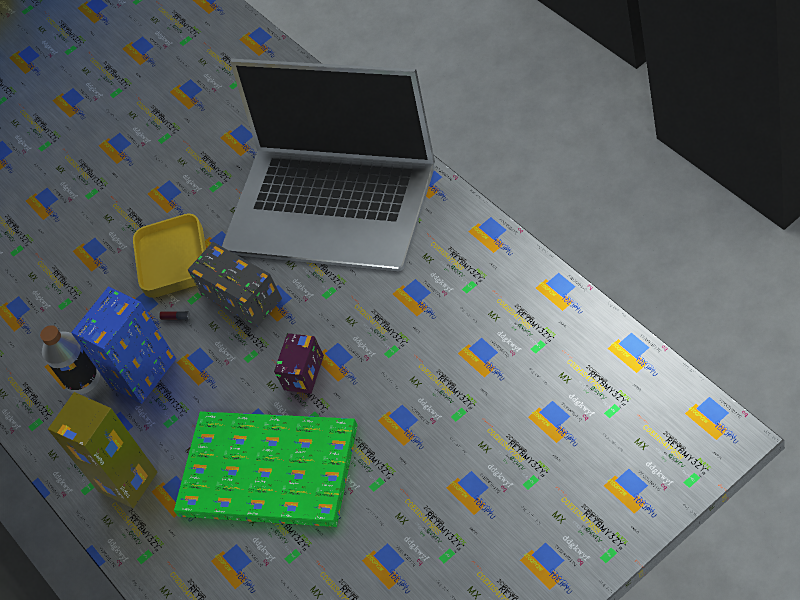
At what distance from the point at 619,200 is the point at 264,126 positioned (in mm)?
1080

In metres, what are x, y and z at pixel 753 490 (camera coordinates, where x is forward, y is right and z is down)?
(3.180, 0.693, 0.373)

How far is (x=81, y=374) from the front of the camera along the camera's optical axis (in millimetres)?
2655

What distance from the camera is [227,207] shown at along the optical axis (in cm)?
284.9

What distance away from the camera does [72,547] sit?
3441 mm

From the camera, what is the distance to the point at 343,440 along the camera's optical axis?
251.0cm

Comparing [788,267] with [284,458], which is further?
[788,267]

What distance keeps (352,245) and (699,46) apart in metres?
0.955

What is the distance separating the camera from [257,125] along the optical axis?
2.844m

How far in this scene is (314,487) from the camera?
2.475 metres

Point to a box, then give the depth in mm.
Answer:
(267,468), 2511 mm

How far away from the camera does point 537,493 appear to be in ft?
7.920

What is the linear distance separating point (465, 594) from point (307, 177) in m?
0.842

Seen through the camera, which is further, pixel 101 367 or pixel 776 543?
pixel 776 543

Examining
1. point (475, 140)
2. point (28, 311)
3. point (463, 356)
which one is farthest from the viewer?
point (475, 140)

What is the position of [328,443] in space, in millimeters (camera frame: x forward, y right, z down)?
(2513, -111, 222)

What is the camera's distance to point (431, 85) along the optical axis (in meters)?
3.942

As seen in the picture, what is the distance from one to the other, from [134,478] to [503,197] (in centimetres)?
144.3
